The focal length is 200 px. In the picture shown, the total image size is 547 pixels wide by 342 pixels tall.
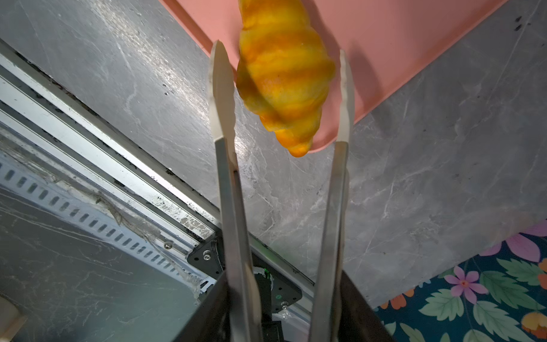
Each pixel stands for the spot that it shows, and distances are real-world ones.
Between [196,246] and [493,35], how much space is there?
40.3 centimetres

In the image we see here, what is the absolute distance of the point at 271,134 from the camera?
22.7 cm

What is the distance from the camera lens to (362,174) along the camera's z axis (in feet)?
0.846

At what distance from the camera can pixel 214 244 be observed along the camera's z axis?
284 millimetres

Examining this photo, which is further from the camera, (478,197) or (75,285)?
(75,285)

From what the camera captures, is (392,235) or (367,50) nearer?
(367,50)

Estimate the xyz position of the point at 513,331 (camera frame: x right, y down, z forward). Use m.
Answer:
(0.391, 0.247, 0.319)

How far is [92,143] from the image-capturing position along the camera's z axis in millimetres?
222

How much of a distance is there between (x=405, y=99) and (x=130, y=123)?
29.3 centimetres

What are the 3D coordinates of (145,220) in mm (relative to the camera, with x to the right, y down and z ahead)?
(-163, 59, 269)

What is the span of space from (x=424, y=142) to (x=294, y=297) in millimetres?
302

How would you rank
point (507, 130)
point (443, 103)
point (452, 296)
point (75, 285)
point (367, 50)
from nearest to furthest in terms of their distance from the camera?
point (367, 50) < point (443, 103) < point (507, 130) < point (75, 285) < point (452, 296)

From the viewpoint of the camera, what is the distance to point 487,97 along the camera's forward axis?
21.6 centimetres

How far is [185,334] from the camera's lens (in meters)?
0.065

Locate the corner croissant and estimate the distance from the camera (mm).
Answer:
(284, 81), 147 mm

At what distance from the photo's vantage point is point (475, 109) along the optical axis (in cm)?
22.2

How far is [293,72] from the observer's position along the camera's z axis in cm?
14.5

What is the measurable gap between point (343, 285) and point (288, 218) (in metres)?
0.205
